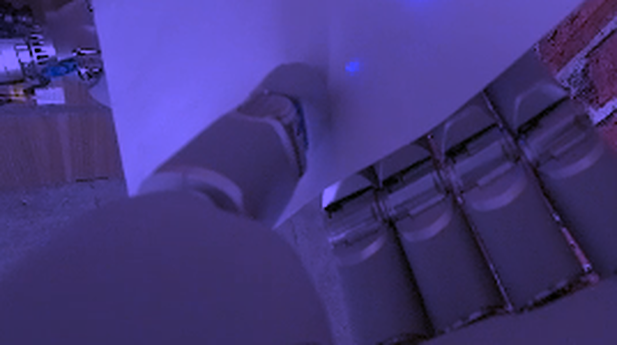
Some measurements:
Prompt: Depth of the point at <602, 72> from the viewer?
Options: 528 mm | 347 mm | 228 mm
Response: 528 mm

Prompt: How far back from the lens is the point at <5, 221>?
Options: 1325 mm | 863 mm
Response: 863 mm

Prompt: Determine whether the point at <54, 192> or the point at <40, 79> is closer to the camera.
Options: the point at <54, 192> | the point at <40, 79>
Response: the point at <40, 79>

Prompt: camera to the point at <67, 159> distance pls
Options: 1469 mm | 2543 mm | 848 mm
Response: 848 mm

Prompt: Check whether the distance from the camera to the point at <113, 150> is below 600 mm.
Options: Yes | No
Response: No

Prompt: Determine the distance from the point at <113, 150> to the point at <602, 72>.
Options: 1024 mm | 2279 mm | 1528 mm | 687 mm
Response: 687 mm

